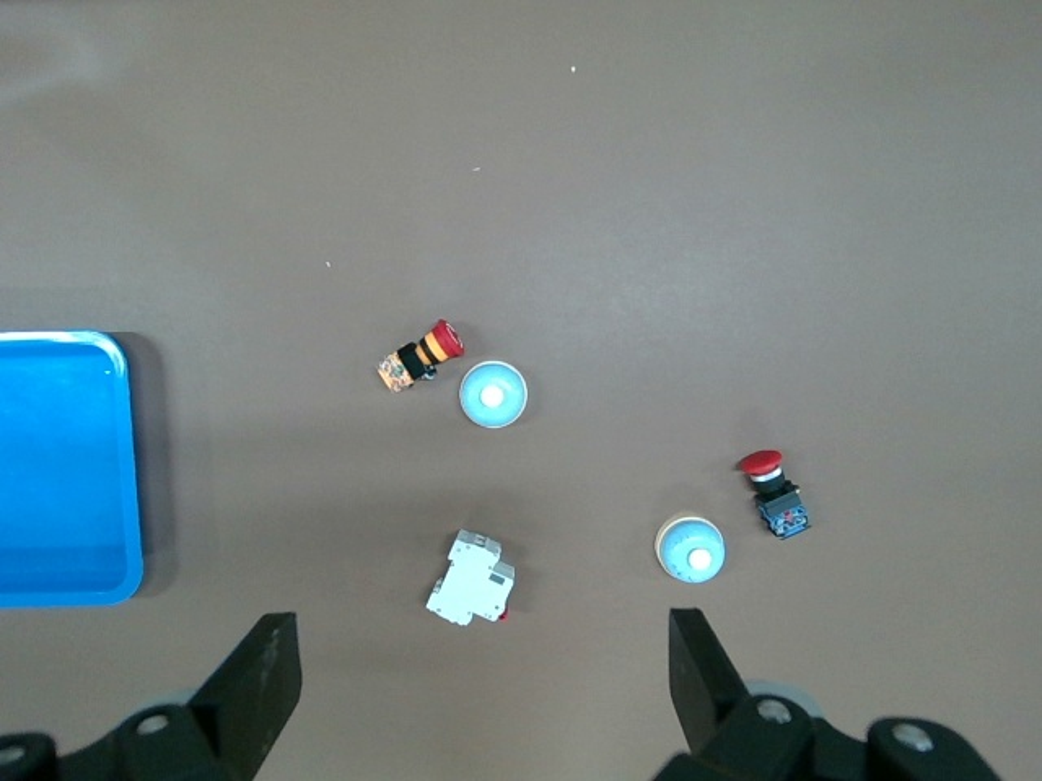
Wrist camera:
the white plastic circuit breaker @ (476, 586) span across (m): 0.059
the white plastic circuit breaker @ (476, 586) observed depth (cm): 58.7
